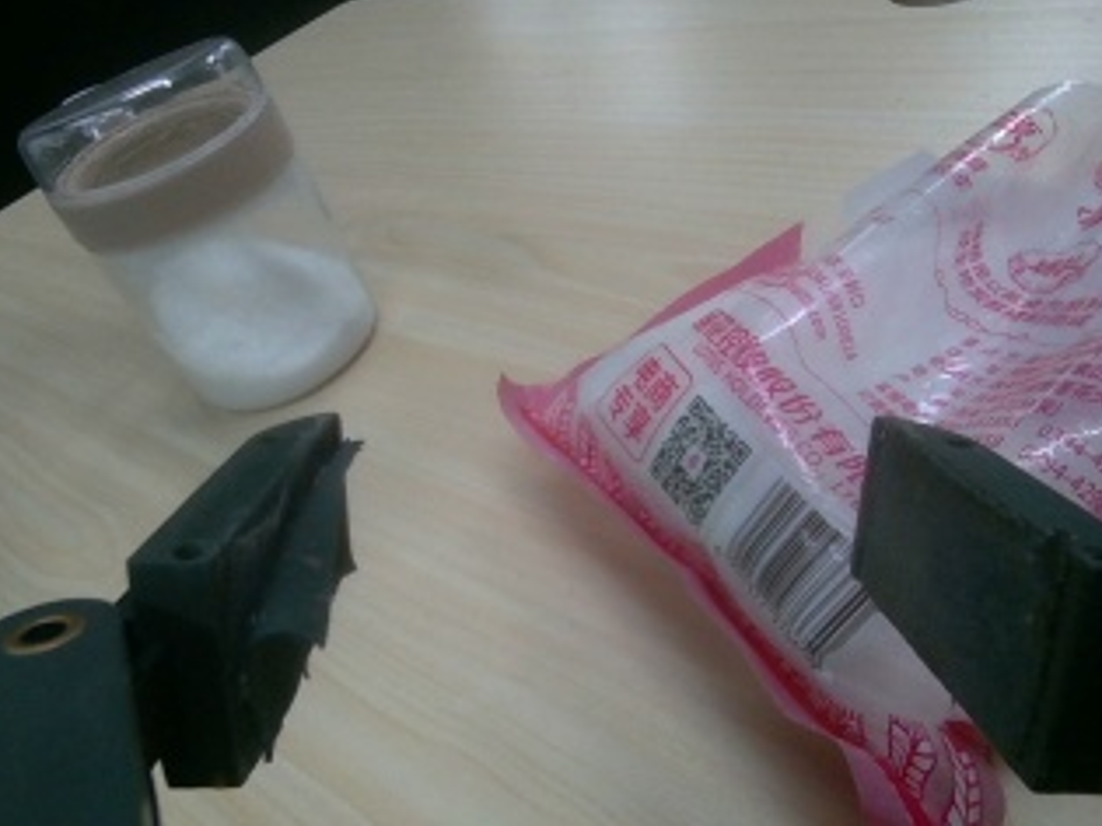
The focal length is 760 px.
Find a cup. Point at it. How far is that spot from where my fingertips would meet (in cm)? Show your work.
Where the fingertips would meet: at (590, 450), depth ≈ 11.2 cm
Cup: at (141, 215), depth ≈ 22.9 cm
Forward = object depth − fingertip depth = 22.9 − 11.2 = 11.7 cm
Right of the fingertips ≈ -12.6 cm
Down from the fingertips ≈ -6.4 cm
Distance = √(forward² + right² + down²) = √(11.7² + (-12.6)² + (-6.4)²) = 18.3 cm
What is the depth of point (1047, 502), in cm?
7.3
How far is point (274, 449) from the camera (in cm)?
8.8
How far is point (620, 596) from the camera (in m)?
0.191
